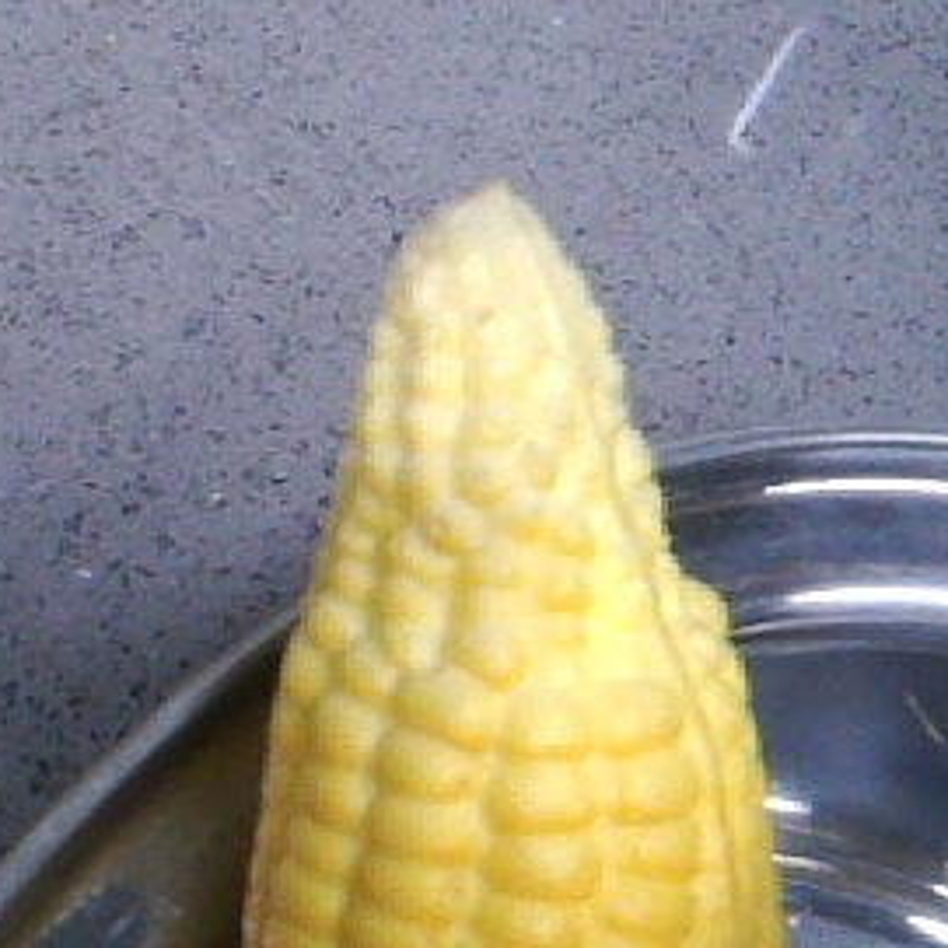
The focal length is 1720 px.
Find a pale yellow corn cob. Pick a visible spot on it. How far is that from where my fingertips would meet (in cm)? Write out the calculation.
Where the fingertips would meet: pixel (560, 658), depth ≈ 12.0 cm
Pale yellow corn cob: pixel (512, 918), depth ≈ 12.0 cm
Ahead = object depth − fingertip depth = 12.0 − 12.0 = 0.0 cm
Right of the fingertips ≈ -0.3 cm
Down from the fingertips ≈ 1.8 cm
Distance = √(ahead² + right² + down²) = √(0.0² + (-0.3)² + 1.8²) = 1.8 cm
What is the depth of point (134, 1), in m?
0.361
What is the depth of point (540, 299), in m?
0.133
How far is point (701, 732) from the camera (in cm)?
12.7
